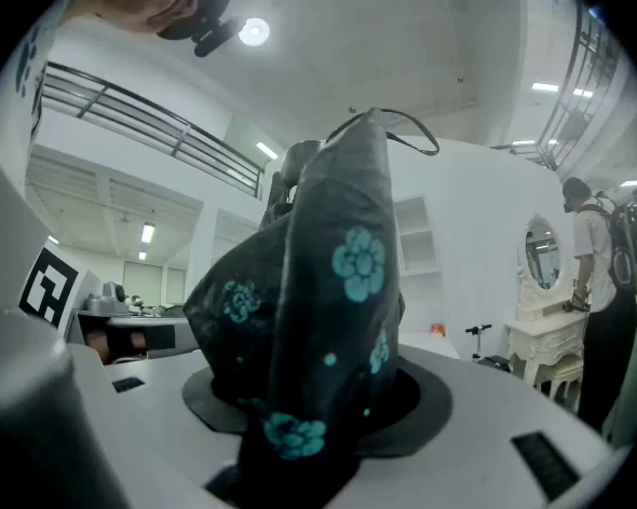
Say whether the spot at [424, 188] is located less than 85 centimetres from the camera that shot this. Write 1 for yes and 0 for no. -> 0
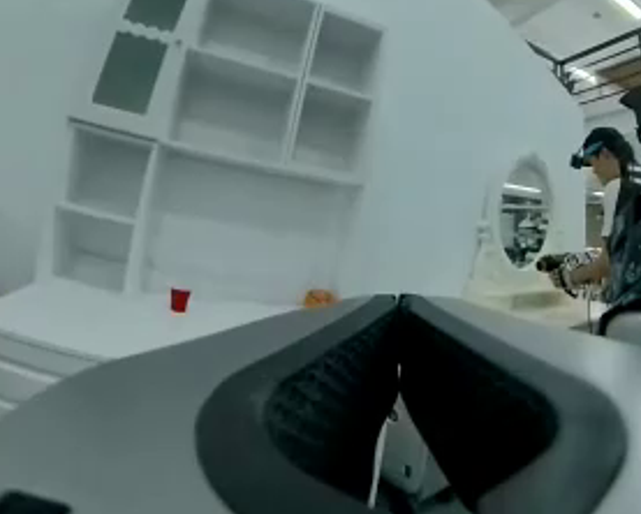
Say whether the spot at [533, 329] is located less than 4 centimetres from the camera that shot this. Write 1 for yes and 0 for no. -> 0
